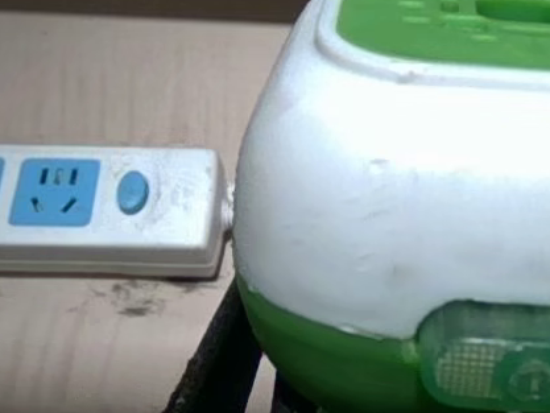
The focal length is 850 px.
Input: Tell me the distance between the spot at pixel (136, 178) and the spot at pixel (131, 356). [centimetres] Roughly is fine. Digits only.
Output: 8
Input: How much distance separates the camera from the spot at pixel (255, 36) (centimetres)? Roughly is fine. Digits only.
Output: 45
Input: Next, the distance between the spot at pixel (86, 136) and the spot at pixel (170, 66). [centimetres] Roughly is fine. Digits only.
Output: 6
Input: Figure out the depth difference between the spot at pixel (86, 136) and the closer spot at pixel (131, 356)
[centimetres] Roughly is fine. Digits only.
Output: 6
